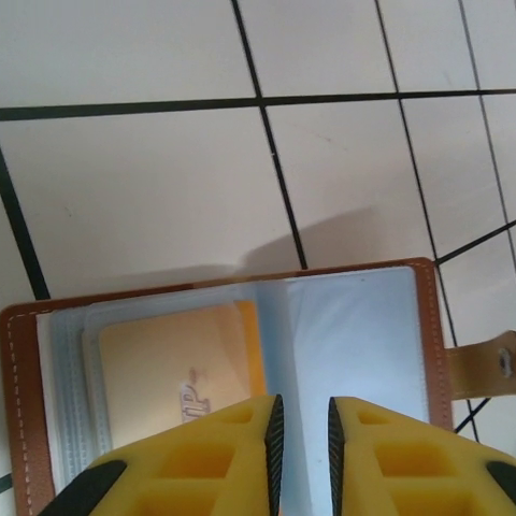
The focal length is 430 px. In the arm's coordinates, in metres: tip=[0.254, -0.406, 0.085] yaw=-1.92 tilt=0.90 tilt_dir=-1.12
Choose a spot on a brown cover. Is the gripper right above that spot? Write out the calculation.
Brown cover: at (33, 484)
Spot straight below the gripper: (184, 384)
Gap right in the picture ≈ -0.040 m
Gap up in the picture ≈ -0.024 m
Picture right, in the arm's axes = (cos(yaw), sin(yaw)) = (cos(-1.92), sin(-1.92)) = (-0.342, -0.940)
Picture up, in the arm's axes = (-sin(yaw), cos(yaw)) = (0.940, -0.342)
Move = gap right · picture right + gap up · picture up = -0.040 · (-0.342, -0.940) + (-0.024) · (0.940, -0.342) = (-0.009, 0.046) m
New position = tip + move = (0.254, -0.406) + (-0.009, 0.046) = (0.245, -0.360) m
Distance to move = √((-0.009)² + 0.046²) = 0.047 m
Lined up (within 0.02 m)? 0.047 ≥ 0.02, so no
